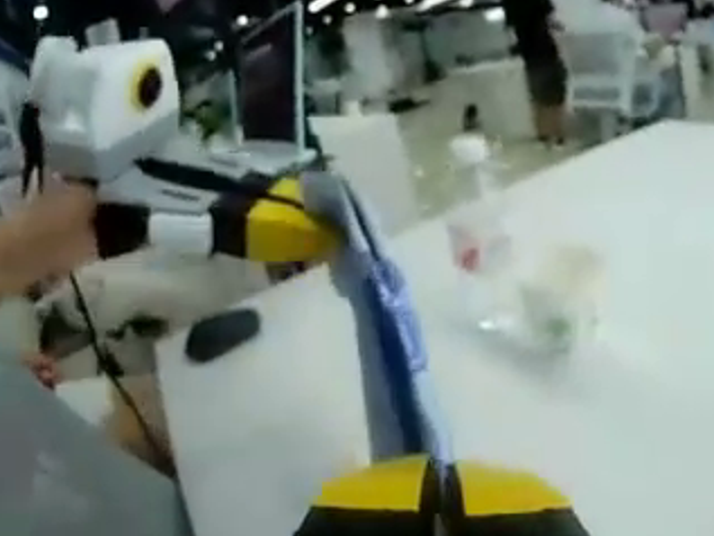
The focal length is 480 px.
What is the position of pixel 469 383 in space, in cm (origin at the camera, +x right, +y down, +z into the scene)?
(8.8, 9.4, 36.8)

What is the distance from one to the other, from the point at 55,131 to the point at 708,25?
543.8 cm

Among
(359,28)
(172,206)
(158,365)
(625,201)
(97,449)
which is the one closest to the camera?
(172,206)

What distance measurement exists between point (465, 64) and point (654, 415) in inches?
203.56

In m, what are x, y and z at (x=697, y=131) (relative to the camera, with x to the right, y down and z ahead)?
(0.742, -0.305, 0.833)

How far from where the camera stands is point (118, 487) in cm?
28.3

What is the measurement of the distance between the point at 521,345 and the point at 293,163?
1.462 ft

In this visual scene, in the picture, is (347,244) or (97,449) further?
(97,449)

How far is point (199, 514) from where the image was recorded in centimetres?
30.9

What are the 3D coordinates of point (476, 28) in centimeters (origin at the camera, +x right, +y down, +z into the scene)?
(121.2, -260.2, 459.5)

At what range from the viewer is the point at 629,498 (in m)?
0.223

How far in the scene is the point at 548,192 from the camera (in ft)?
2.323

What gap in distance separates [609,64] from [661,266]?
8.571 ft

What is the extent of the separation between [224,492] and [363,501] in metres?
0.290

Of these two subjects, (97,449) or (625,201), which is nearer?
(97,449)

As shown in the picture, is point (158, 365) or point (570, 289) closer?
point (570, 289)

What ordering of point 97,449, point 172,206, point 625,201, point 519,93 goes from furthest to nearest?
point 519,93
point 625,201
point 97,449
point 172,206

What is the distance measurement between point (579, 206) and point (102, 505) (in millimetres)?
666

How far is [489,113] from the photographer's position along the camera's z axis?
15.081 feet

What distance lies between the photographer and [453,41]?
472.1 cm

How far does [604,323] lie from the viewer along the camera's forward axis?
38.0cm

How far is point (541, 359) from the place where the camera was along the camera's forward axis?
36.6 cm

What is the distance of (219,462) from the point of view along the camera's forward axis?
1.180ft
